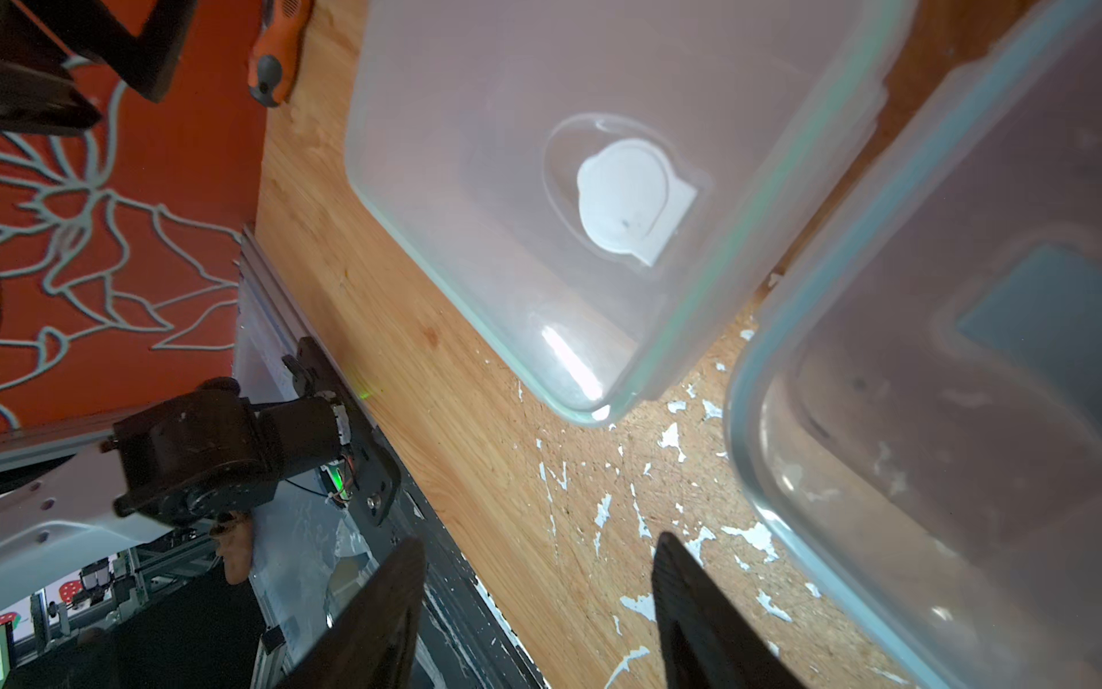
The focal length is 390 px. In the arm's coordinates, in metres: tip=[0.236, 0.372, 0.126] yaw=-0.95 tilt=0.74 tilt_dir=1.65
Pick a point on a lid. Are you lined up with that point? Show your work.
Lid: pixel (912, 417)
Spot straight below the gripper: (687, 432)
Error right in the picture ≈ 0.075 m
Error up in the picture ≈ 0.022 m
Picture right, in the arm's axes = (cos(yaw), sin(yaw)) = (cos(-0.95), sin(-0.95)) = (0.582, -0.813)
Picture up, in the arm's axes = (-sin(yaw), cos(yaw)) = (0.813, 0.582)
Move = error right × picture right + error up × picture up = 0.075 × (0.582, -0.813) + 0.022 × (0.813, 0.582) = (0.062, -0.048) m
Target = tip + move = (0.236, 0.372) + (0.062, -0.048) = (0.298, 0.324) m
Distance to move = √(0.062² + (-0.048)²) = 0.078 m
Lined up (within 0.02 m)? 0.078 ≥ 0.02, so no
